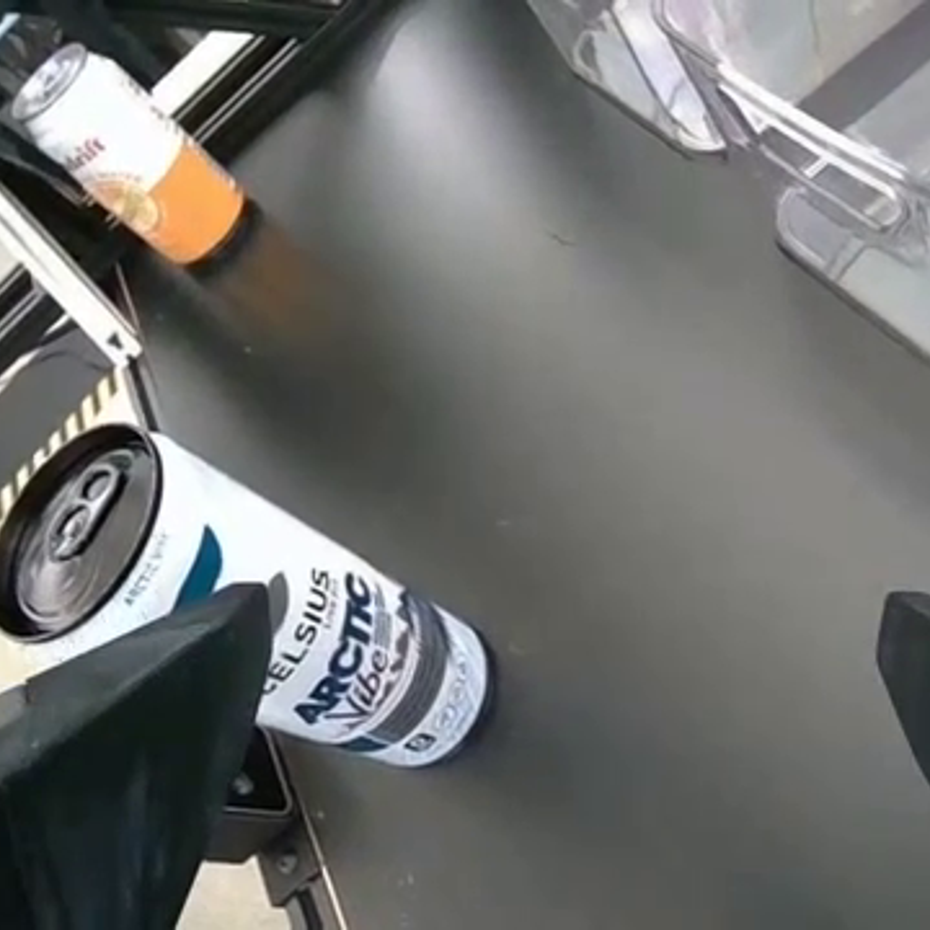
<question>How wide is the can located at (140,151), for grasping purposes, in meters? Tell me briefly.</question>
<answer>Side to side, the width of the can located at (140,151) is about 0.066 m.</answer>
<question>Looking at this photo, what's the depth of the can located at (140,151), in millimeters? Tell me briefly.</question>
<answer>The can located at (140,151) lies at roughly 472 mm from the camera.</answer>
